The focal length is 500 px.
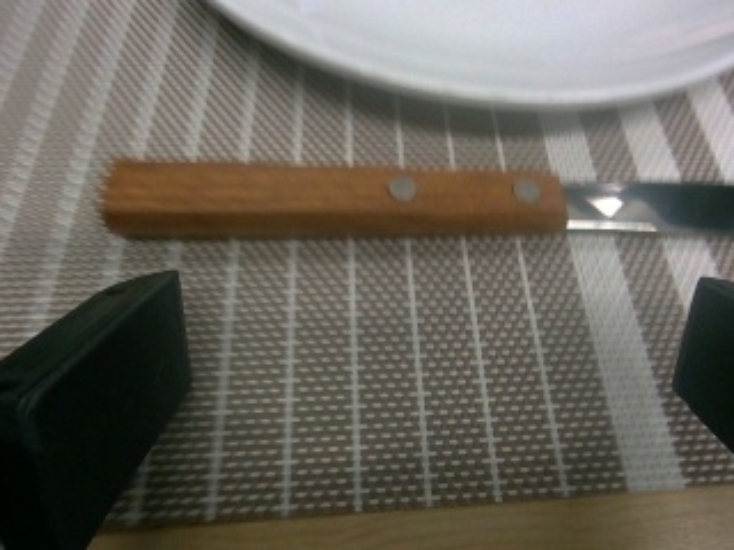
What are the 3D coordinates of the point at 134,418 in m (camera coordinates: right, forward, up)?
(-0.033, 0.071, -0.020)

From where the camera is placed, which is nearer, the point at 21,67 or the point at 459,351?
the point at 459,351

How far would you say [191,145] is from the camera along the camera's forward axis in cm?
12.5

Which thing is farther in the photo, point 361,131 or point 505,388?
point 361,131

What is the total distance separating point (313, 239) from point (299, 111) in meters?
0.039

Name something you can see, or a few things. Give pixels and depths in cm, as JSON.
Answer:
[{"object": "knife", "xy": [338, 200], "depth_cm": 10.6}]

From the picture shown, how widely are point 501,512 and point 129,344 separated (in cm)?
6.9

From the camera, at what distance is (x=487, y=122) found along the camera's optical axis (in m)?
0.131

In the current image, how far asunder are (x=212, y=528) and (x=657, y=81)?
13.7cm

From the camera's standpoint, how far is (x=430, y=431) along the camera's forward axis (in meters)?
0.096

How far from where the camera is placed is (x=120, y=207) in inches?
4.06

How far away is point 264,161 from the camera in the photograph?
0.405 feet

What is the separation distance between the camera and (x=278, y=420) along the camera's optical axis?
0.317ft

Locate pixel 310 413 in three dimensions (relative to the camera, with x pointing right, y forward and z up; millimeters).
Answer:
(-11, 97, -27)

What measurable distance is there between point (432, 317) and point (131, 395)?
6.0cm

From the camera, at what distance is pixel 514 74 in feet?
0.433

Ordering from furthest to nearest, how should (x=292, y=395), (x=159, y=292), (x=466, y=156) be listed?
(x=466, y=156)
(x=292, y=395)
(x=159, y=292)

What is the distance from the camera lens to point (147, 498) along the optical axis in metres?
0.090
